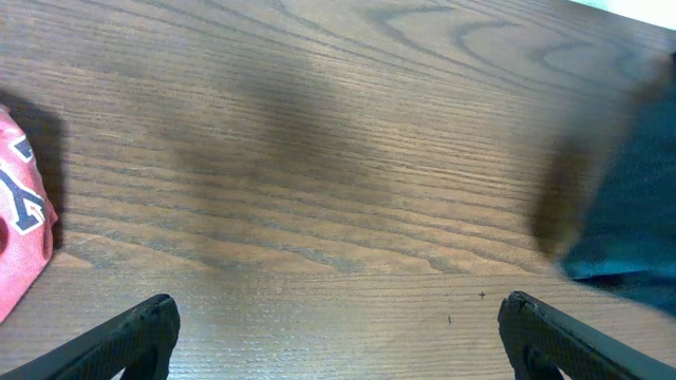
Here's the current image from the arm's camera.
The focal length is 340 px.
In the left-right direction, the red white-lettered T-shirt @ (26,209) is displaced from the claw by 17 cm to the left.
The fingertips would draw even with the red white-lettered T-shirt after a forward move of 9 cm.
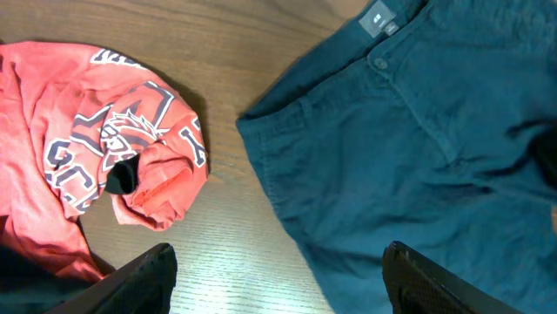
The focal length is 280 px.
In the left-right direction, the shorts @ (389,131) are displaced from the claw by 14 cm to the right.
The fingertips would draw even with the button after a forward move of 31 cm.
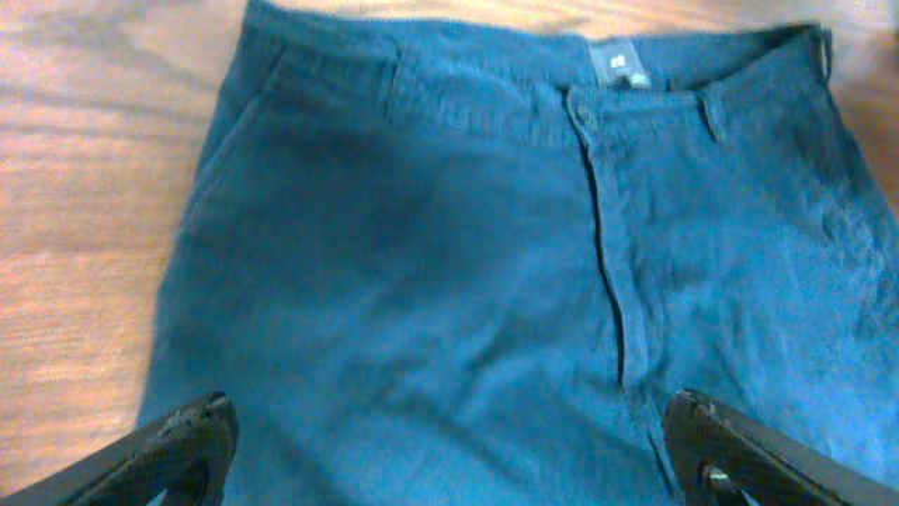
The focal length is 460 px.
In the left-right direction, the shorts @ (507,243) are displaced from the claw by 3 cm to the right.
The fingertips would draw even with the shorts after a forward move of 16 cm.
